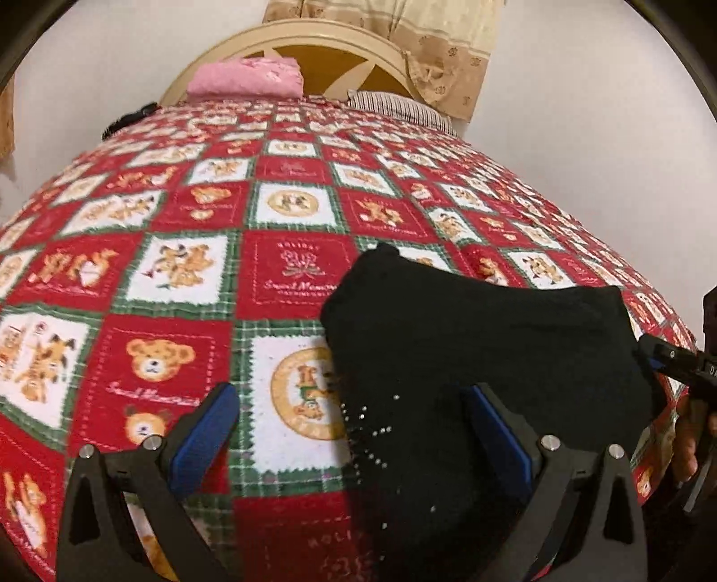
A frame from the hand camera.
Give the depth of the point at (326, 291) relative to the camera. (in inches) Looks like 7.2 inches.
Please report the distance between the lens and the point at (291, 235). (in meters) It's 0.219 meters away.
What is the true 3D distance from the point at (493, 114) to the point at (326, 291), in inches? About 86.1 inches, straight-line.
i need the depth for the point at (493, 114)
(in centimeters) 146.2 centimeters from the camera.
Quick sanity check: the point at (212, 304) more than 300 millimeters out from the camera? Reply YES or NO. NO
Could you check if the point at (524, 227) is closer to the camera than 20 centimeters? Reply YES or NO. NO
